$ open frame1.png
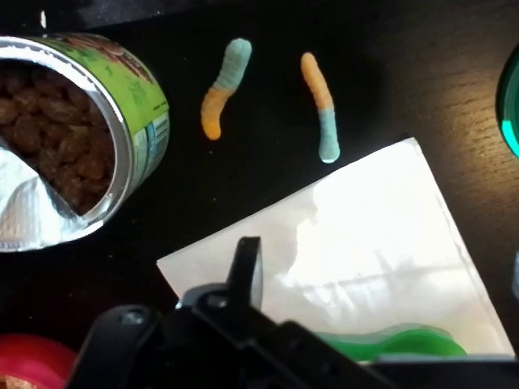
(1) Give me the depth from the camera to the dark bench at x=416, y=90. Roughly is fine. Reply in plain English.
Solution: Close to 24 cm.
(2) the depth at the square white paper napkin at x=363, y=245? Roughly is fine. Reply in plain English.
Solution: That's 27 cm.
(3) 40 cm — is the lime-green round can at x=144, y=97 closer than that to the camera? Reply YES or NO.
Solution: YES
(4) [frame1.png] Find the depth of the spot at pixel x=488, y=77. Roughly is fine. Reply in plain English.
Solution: Somewhere near 23 cm.
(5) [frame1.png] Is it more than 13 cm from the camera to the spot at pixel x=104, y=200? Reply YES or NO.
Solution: YES
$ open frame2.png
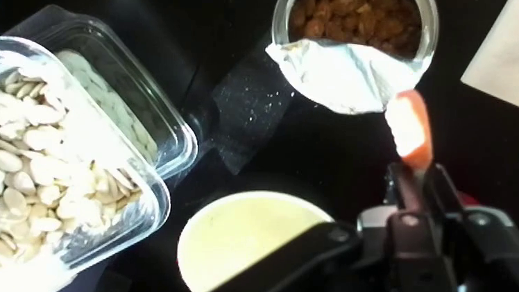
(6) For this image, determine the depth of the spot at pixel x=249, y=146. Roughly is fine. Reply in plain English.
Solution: The depth is 37 cm.
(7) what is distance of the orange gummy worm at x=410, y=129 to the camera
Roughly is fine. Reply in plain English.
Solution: Its depth is about 16 cm.
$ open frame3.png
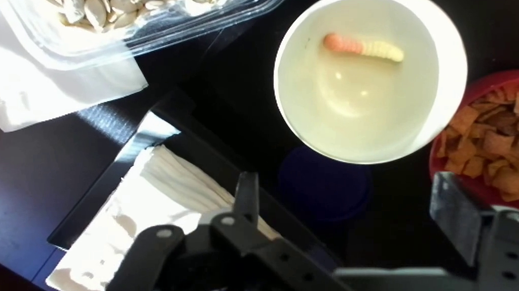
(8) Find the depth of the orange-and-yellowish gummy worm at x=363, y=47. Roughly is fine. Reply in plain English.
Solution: Roughly 25 cm from the viewpoint.
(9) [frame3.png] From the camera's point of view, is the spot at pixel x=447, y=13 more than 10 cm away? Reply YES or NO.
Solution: YES
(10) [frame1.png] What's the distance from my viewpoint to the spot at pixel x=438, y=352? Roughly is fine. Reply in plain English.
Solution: It's about 28 cm away.
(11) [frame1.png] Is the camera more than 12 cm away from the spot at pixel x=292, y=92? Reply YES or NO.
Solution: YES
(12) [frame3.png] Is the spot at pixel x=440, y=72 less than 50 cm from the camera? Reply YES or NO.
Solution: YES
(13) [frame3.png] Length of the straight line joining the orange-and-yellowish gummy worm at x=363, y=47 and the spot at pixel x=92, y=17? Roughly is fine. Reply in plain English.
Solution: approx 18 cm
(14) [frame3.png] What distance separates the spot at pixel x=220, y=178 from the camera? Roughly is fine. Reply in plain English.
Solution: It's 32 cm away.
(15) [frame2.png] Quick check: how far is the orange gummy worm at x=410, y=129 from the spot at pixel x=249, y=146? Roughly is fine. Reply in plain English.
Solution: Close to 22 cm.
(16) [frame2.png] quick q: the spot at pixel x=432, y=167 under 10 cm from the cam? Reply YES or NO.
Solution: NO
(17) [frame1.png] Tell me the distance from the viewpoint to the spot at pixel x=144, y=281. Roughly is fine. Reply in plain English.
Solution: Approximately 29 cm.
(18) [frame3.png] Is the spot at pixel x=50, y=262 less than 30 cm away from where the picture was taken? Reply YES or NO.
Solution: NO
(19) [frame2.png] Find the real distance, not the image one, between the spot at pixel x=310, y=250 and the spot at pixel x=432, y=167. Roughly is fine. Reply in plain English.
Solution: Looks like 7 cm.
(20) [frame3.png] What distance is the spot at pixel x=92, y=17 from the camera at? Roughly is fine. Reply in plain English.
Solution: It's roughly 25 cm from the lens.
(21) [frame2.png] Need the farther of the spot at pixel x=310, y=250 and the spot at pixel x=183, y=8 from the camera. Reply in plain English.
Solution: The spot at pixel x=183, y=8, by depth.
